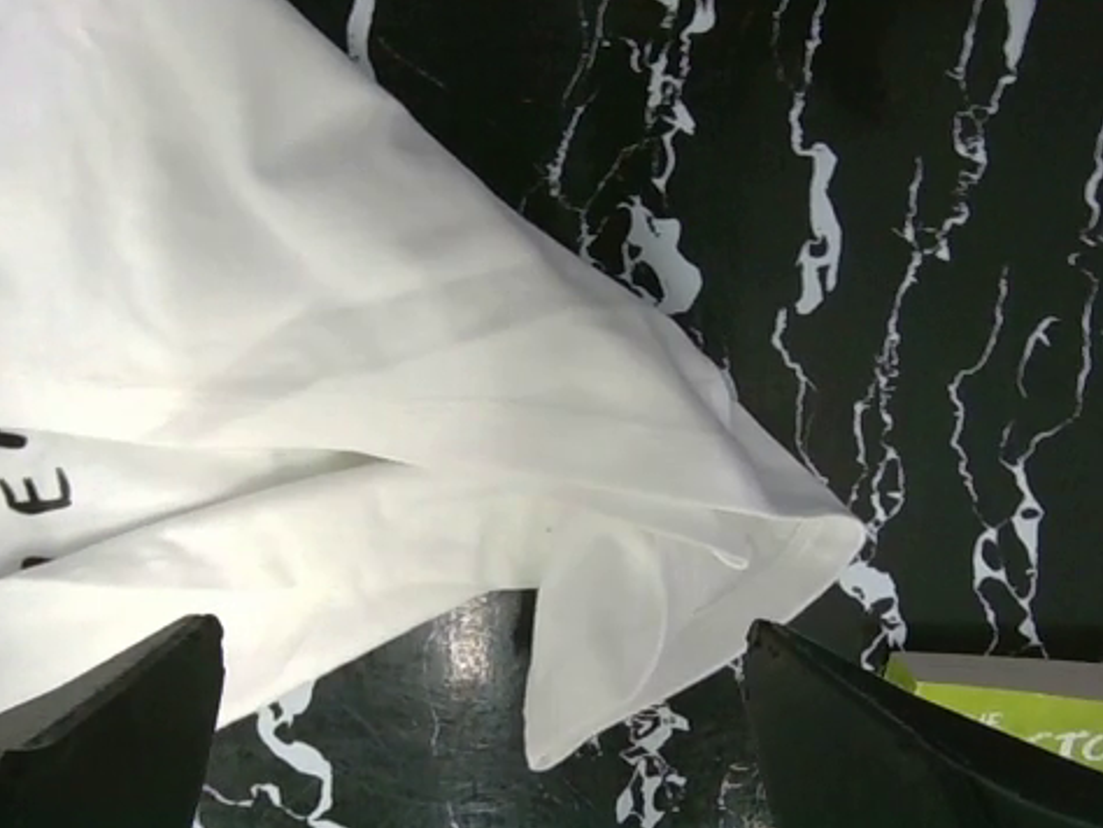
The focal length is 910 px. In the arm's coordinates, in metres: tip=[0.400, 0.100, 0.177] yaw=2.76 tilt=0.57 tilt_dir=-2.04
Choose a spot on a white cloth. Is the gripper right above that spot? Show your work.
White cloth: pixel (89, 205)
Going straight down, the gripper lands at: (458, 458)
Offset right in the image ≈ -0.105 m
Offset up in the image ≈ 0.074 m
Image right, in the arm's axes = (cos(yaw), sin(yaw)) = (cos(2.76), sin(2.76)) = (-0.928, 0.372)
Image up, in the arm's axes = (-sin(yaw), cos(yaw)) = (-0.372, -0.928)
Move = offset right · image right + offset up · image up = -0.105 · (-0.928, 0.372) + 0.074 · (-0.372, -0.928) = (0.070, -0.108) m
Target = tip + move = (0.400, 0.100) + (0.070, -0.108) = (0.470, -0.008) m
Distance to move = √(0.070² + (-0.108)²) = 0.129 m
Lined up (within 0.02 m)? 0.129 ≥ 0.02, so no
